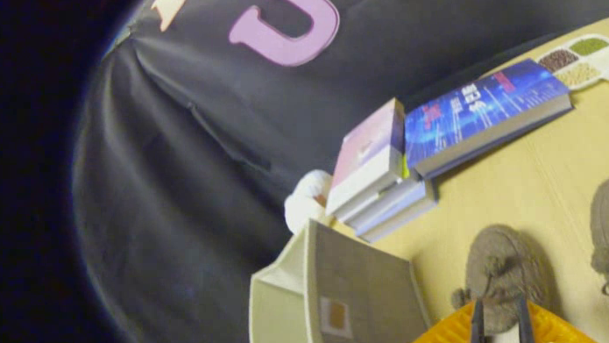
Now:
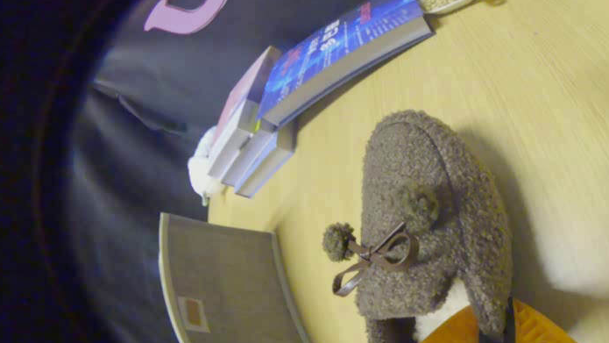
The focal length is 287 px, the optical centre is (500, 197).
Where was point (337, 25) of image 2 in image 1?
[476, 89]
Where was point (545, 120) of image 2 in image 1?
out of view
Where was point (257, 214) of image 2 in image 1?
hidden
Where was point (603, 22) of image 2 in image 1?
out of view
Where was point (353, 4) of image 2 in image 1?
[474, 74]
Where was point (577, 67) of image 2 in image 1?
out of view
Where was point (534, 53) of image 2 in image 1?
out of view
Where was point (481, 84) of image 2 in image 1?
out of view
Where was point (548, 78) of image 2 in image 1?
out of view
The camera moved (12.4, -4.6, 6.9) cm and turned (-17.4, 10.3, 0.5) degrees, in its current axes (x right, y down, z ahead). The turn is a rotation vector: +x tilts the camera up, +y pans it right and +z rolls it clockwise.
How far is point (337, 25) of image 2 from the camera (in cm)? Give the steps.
In image 1: (476, 89)
Lens distortion: too large to triangulate
Estimated depth ≈ 31.6 cm
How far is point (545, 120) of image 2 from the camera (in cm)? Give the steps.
In image 1: out of view, so can't triangulate
Estimated depth ≈ 20.8 cm
